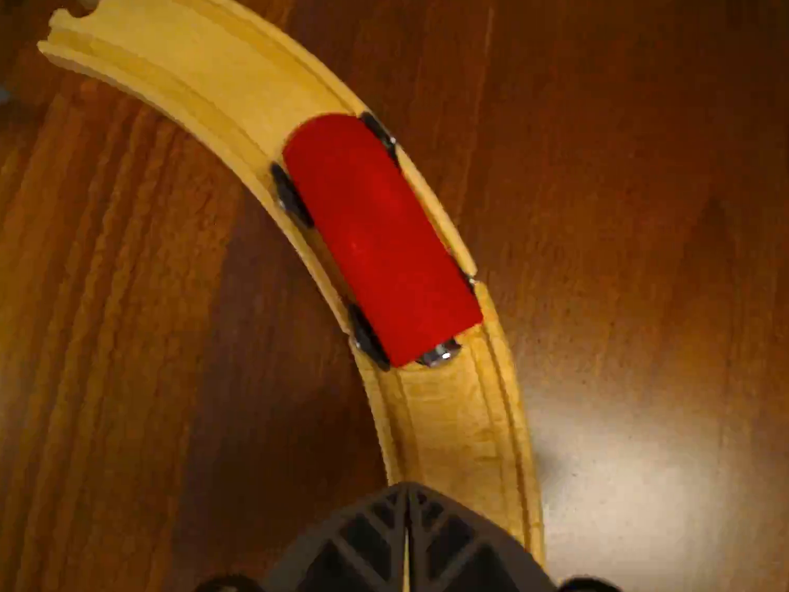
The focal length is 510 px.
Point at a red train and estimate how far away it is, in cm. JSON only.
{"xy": [342, 187], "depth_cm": 12.3}
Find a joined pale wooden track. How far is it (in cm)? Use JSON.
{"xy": [161, 35], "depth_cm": 14.2}
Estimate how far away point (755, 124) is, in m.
0.15
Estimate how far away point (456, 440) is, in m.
0.14
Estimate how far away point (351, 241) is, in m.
0.12
